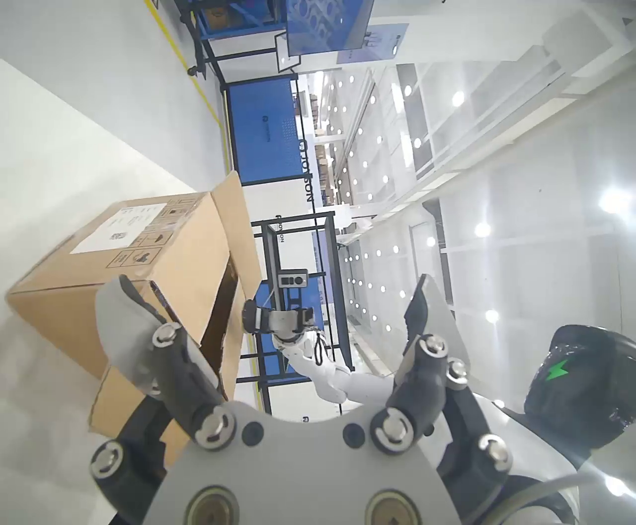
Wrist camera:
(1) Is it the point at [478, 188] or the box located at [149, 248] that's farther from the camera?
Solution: The point at [478, 188].
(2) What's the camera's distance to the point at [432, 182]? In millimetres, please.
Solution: 4489mm.
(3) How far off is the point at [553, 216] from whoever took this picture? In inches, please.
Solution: 134.8in.
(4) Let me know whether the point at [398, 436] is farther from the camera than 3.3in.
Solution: No.
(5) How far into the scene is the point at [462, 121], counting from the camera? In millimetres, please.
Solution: 4022mm.
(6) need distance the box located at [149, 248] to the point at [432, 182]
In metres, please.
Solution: 5.238m.
